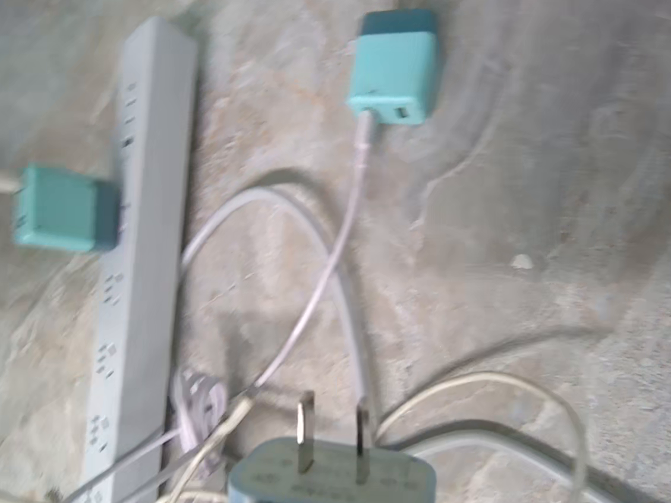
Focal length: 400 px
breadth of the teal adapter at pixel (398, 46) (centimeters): 4.3
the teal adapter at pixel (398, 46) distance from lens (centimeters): 20.6
